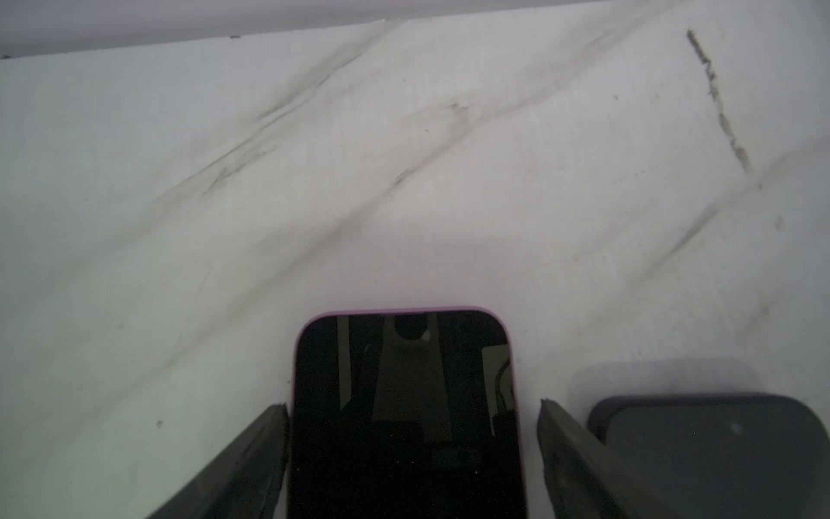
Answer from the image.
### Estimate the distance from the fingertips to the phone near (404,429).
around 0.4 cm

